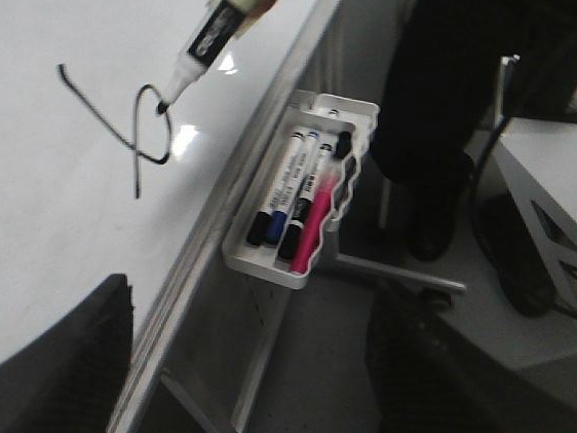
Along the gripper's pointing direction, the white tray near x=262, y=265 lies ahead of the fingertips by 296mm.
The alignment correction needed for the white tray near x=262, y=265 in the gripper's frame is 15mm to the right and 169mm down.
